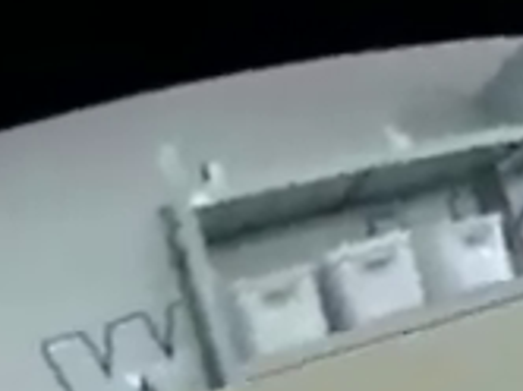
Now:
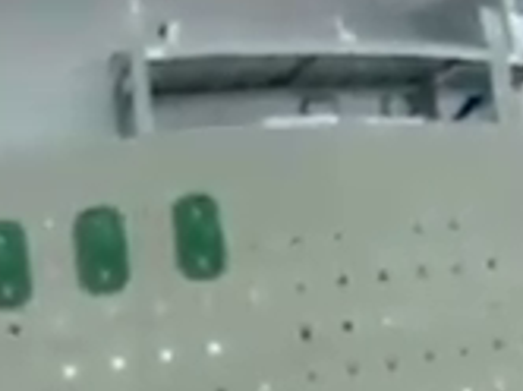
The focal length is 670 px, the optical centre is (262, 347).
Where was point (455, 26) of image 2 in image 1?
[509, 105]
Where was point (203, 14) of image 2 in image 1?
[246, 147]
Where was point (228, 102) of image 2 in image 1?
[288, 237]
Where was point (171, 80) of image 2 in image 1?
[225, 225]
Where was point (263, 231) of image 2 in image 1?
out of view
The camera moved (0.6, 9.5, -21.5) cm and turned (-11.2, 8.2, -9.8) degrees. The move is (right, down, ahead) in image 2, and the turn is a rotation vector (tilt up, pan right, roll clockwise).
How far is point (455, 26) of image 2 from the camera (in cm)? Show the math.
In image 1: (509, 105)
Lens distortion: too large to triangulate
Estimated depth ≈ 283.4 cm
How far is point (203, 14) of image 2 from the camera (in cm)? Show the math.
In image 1: (246, 147)
Lens distortion: too large to triangulate
Estimated depth ≈ 276.8 cm
